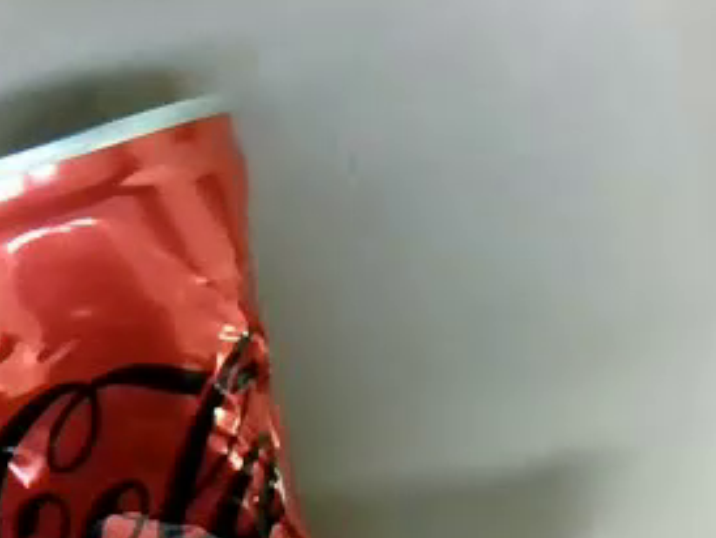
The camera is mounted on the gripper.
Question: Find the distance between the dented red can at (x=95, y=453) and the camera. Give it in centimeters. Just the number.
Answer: 10.9

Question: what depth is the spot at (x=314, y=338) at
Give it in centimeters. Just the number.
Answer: 14.6

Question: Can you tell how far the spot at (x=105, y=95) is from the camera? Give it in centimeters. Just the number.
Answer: 13.6

